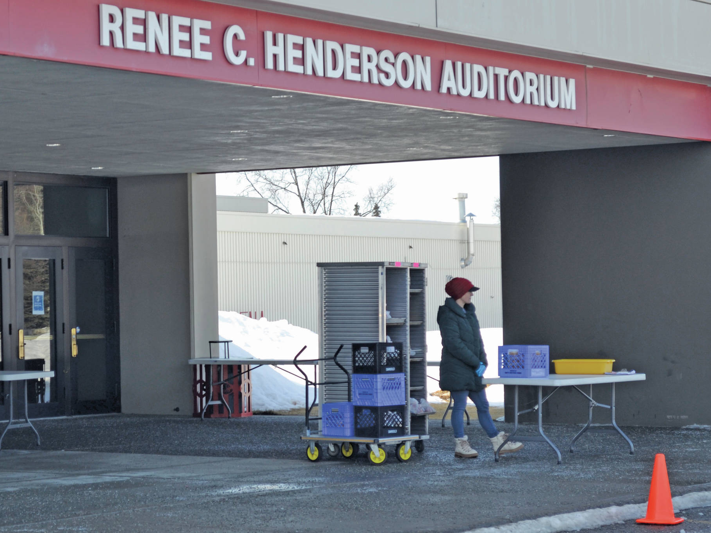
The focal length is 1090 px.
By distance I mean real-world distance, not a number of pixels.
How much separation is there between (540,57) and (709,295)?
416 cm

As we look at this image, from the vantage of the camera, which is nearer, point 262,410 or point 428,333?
point 262,410

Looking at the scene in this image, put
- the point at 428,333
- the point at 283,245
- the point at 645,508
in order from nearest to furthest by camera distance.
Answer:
the point at 645,508 → the point at 428,333 → the point at 283,245

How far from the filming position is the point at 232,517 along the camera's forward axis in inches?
316

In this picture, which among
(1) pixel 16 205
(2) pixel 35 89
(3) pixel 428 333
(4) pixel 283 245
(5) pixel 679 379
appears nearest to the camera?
(2) pixel 35 89

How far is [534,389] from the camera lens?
15.3 metres

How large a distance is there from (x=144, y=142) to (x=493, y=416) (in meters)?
7.14

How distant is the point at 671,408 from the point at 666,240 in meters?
2.22

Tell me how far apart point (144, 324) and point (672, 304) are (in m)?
8.43

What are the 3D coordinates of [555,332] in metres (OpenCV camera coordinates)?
(2.82, 0.93, 15.35)

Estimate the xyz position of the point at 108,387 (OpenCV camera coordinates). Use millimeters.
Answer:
(-4129, 2026, 18129)

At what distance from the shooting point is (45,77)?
30.2ft

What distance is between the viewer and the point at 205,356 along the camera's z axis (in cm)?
1779

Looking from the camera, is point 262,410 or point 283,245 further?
point 283,245

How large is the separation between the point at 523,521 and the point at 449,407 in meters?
6.91

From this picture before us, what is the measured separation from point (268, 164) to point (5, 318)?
473 cm

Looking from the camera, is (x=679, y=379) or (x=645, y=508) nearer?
(x=645, y=508)

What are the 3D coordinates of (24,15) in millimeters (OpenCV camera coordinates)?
(-2526, -1914, 8271)

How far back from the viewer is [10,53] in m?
8.19

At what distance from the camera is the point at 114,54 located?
8.82 m

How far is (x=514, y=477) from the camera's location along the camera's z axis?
9.95 meters

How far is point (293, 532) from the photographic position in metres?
7.37

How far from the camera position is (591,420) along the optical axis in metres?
14.5
